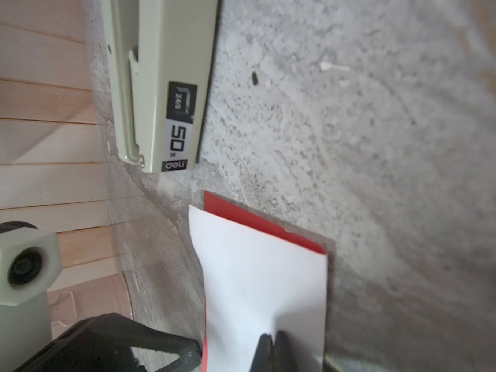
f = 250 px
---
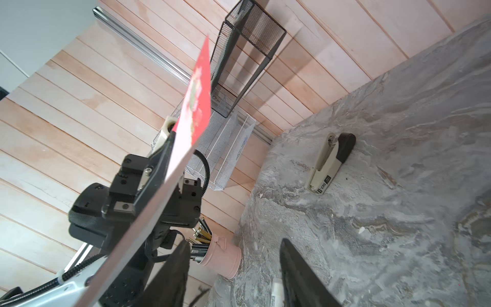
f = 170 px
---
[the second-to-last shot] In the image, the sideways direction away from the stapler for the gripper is right.
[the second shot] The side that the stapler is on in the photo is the right.
